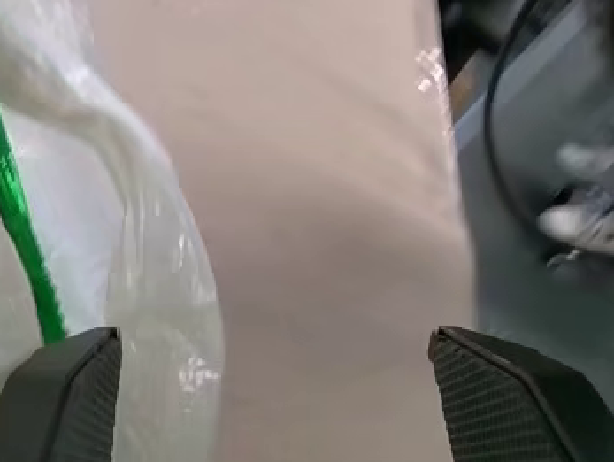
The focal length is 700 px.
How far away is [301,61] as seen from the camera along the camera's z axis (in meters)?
0.358

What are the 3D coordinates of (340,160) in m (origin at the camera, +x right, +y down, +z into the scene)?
(0.014, -0.031, 0.320)

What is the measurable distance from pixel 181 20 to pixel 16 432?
28.8 cm

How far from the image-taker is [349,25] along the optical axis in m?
0.408

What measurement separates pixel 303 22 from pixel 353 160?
3.99 inches

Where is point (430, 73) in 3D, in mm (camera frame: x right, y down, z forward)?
(69, -89, 422)

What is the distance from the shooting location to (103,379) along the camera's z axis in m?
0.086

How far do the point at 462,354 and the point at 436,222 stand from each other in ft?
0.759

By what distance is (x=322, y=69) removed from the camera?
14.25 inches

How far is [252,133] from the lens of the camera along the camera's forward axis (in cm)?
29.8

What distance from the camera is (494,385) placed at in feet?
0.283

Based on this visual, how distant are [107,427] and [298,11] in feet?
1.100

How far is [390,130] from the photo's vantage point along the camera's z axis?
1.176 feet

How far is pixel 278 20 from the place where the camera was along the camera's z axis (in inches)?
14.68

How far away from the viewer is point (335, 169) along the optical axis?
0.313 meters

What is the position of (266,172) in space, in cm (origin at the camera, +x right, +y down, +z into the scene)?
(-1.7, -2.3, 28.6)
